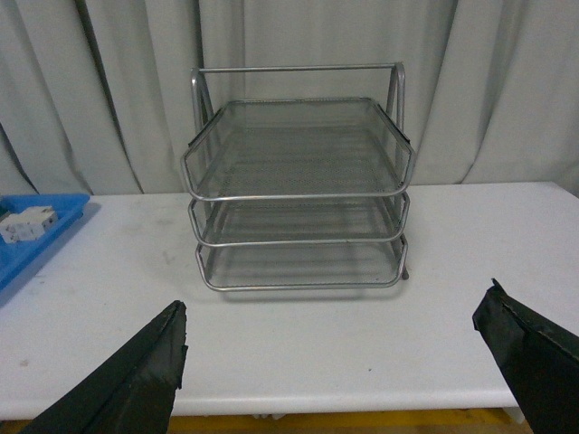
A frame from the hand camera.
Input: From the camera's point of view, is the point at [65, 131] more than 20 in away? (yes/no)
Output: Yes
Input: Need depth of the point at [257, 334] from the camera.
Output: Approximately 43.7 cm
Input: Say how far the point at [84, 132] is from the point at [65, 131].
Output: Approximately 4.1 cm
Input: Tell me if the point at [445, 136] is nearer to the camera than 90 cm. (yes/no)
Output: Yes
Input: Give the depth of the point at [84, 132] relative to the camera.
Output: Approximately 67.9 cm
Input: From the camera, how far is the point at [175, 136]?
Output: Approximately 67.4 cm
